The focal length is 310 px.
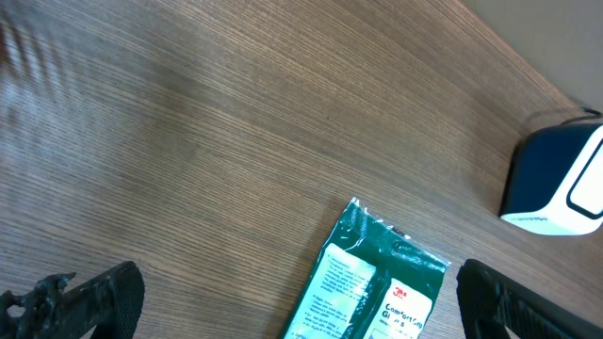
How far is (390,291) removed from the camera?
0.914 feet

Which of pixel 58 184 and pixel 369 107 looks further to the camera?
pixel 369 107

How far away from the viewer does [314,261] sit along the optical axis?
0.896ft

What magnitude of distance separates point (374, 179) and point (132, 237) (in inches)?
8.40

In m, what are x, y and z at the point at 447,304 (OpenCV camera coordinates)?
(0.156, 0.144, 0.326)

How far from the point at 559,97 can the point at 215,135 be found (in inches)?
18.11

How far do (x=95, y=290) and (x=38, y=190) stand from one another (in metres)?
0.180

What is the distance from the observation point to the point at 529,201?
1.077 feet

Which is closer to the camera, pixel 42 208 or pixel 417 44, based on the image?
pixel 42 208

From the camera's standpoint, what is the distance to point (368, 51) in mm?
303

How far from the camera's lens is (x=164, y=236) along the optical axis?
0.229 meters

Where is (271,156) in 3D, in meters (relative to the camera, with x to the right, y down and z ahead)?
(-0.026, -0.012, 0.262)

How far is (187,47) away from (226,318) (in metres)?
0.218

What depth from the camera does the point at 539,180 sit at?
1.077 feet

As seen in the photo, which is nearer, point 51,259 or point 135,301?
point 135,301

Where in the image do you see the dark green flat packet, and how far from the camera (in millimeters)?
[377, 283], 276 millimeters

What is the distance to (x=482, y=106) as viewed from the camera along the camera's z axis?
35.9 centimetres

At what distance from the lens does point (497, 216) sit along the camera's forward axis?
362mm
